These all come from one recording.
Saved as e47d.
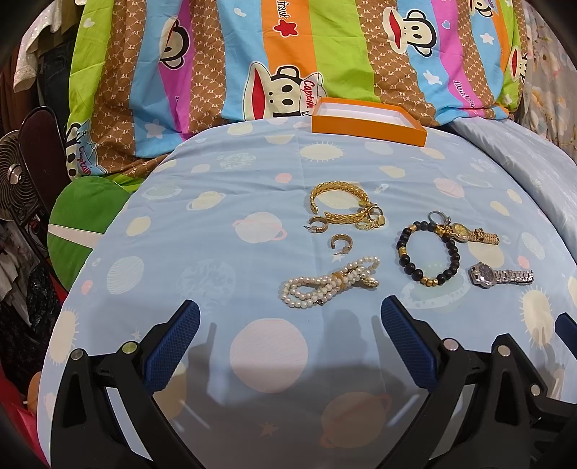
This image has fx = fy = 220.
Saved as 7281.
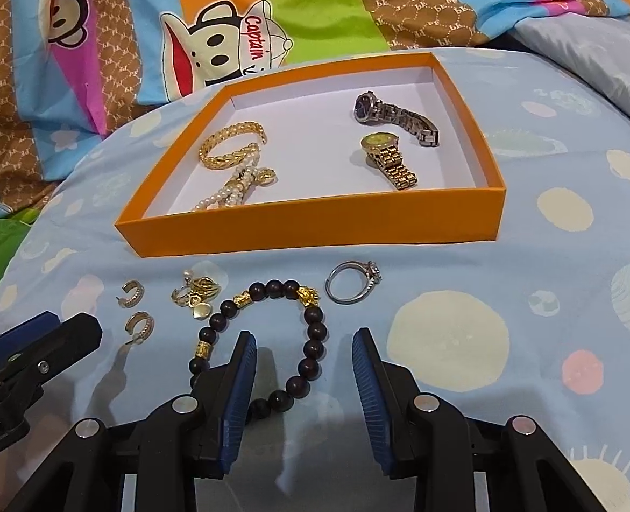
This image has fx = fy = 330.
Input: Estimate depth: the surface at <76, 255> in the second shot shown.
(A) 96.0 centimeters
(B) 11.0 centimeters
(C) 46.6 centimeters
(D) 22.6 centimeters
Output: D
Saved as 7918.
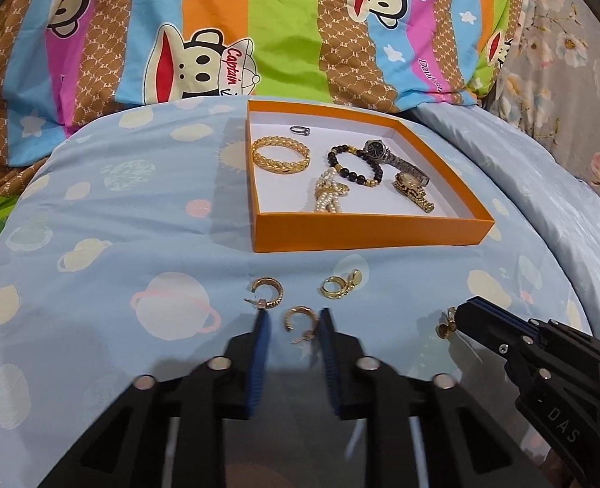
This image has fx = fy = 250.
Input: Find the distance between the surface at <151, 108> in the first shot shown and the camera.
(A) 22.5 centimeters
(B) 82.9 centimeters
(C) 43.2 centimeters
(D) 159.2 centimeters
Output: C
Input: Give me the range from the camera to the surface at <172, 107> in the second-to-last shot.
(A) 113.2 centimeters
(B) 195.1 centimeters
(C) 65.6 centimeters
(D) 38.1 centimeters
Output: D
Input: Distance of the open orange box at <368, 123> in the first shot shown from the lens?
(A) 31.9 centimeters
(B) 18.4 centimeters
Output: A
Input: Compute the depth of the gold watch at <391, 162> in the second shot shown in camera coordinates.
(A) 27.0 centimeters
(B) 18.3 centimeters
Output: B
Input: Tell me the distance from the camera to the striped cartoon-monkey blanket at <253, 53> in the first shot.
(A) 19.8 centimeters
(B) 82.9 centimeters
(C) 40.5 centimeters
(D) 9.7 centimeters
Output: C
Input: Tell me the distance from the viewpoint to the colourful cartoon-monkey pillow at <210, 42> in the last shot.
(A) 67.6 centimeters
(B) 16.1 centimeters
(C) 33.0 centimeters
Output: C
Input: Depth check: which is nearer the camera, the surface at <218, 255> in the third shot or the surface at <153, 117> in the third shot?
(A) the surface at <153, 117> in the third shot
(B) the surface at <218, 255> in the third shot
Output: B
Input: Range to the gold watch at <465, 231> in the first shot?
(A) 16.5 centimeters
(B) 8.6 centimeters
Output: A
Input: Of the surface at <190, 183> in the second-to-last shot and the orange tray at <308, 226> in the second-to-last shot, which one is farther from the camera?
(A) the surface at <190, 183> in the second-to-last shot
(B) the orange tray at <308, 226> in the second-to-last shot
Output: A
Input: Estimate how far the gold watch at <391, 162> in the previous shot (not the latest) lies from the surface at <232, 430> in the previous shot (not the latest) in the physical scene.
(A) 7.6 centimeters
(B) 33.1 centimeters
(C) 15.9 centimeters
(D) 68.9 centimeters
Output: C
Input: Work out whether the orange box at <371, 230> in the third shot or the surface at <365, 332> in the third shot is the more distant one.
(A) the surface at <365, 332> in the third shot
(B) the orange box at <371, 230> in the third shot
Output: B
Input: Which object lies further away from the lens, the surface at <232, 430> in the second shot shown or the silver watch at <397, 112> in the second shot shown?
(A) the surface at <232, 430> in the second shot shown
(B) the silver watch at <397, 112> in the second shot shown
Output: B
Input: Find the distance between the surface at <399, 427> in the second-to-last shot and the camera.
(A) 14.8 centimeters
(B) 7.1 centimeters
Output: B
